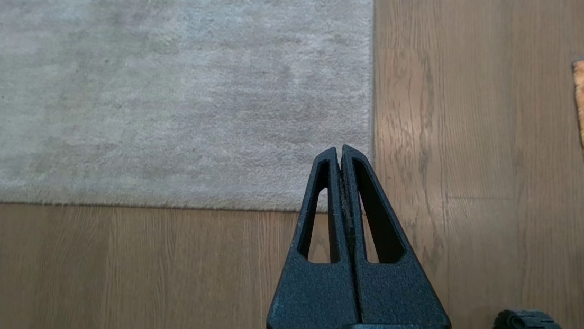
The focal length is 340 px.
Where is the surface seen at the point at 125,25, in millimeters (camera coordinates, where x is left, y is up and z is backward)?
(349, 290, -741)

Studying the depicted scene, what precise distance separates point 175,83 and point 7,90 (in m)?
0.347

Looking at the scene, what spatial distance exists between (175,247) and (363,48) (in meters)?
0.539

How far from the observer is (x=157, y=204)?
66.9cm

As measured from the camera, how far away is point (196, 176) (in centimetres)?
67.0

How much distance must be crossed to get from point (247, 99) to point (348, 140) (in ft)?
0.729

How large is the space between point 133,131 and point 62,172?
15.8 cm

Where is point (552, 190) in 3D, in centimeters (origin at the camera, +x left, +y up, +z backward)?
(-49.4, -4.9, -61.6)

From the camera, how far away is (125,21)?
2.436 ft

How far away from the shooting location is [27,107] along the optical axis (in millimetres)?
719

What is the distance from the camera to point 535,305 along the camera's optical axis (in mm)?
577

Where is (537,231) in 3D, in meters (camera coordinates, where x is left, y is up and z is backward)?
(-0.457, -0.125, -0.604)

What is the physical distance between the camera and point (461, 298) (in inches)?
23.40

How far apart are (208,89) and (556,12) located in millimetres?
734

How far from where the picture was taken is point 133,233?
66.9cm

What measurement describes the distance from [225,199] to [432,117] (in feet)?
1.424

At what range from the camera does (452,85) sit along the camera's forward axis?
67.1 cm

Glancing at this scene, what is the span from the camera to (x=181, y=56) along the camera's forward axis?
0.720 metres
